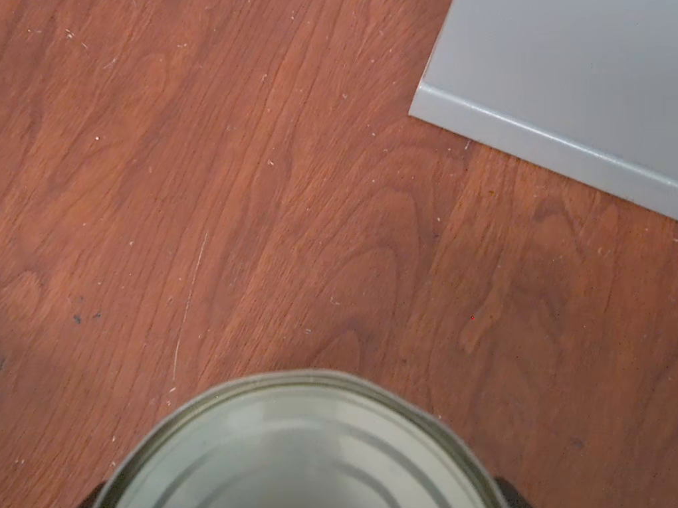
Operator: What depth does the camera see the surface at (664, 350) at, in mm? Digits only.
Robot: 192
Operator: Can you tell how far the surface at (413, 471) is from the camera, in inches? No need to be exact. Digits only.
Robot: 3
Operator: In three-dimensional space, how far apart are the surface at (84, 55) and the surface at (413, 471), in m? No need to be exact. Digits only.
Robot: 0.23
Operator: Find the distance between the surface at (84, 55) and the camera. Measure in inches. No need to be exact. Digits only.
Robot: 8
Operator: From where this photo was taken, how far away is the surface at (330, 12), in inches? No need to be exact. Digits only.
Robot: 9
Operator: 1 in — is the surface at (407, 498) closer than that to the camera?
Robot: no
